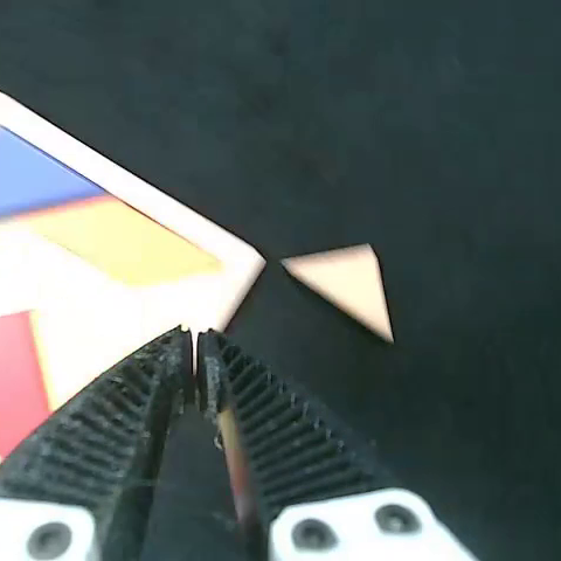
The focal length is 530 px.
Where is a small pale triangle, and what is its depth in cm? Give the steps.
Position in the image: (346, 284)
Opposite edges: (334, 304), (373, 250)
Size in pixels = √((373 − 334)² + (304 − 250)²) = 67 px
Real size ≈ 2.7 cm
Distance = focal length × real size ÷ size in pixels = 530 × 2.7 ÷ 67 = 21.4 cm
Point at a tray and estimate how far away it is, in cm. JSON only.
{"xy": [112, 175], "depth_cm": 19.9}
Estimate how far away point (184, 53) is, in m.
0.210
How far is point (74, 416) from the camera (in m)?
0.100
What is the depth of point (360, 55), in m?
0.216
